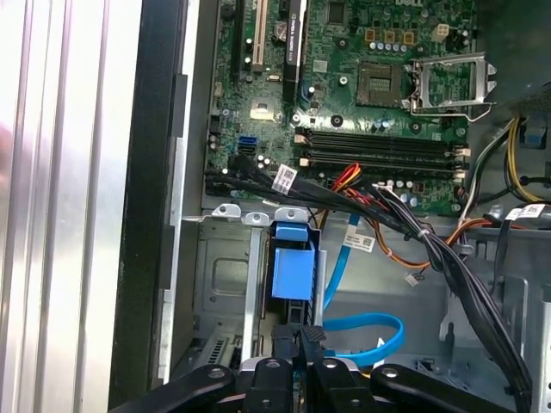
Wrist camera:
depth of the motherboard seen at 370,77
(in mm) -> Its depth is about 323 millimeters.
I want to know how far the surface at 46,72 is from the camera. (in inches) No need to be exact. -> Depth: 13 inches.
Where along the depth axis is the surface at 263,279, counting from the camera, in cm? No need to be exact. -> Its depth is about 19 centimeters.
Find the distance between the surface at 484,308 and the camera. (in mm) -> Close to 221 millimeters.
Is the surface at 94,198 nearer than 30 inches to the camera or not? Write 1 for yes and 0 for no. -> 1
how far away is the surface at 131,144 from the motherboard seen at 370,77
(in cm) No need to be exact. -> Best guess: 25 centimeters.
